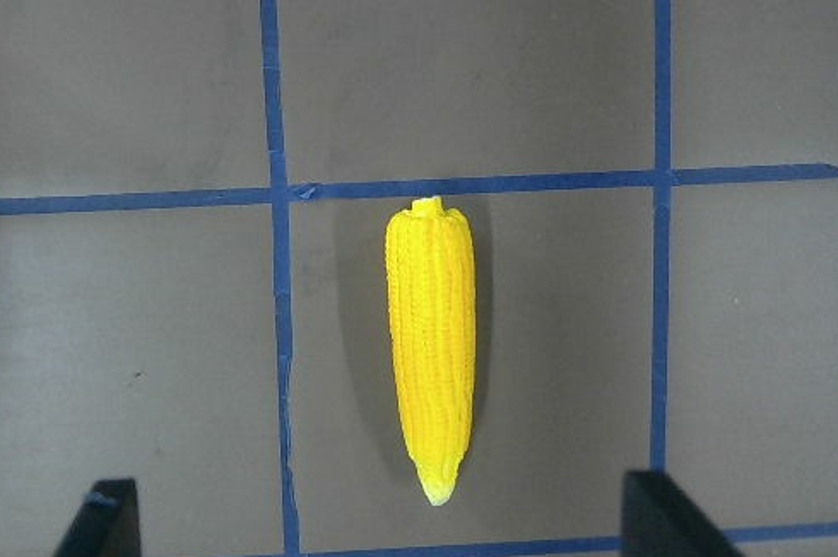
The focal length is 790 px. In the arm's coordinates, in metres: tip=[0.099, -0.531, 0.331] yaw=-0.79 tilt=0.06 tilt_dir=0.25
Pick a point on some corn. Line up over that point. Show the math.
Corn: at (428, 240)
Spot straight below the gripper: (323, 276)
Gap right in the picture ≈ 0.058 m
Gap up in the picture ≈ 0.026 m
Picture right, in the arm's axes = (cos(yaw), sin(yaw)) = (cos(-0.79), sin(-0.79)) = (0.704, -0.710)
Picture up, in the arm's axes = (-sin(yaw), cos(yaw)) = (0.710, 0.704)
Move = gap right × picture right + gap up × picture up = 0.058 × (0.704, -0.710) + 0.026 × (0.710, 0.704) = (0.059, -0.023) m
Target = tip + move = (0.099, -0.531) + (0.059, -0.023) = (0.158, -0.554) m
Distance to move = √(0.059² + (-0.023)²) = 0.063 m
Lined up before the move (within 0.02 m)? 0.063 ≥ 0.02, so no
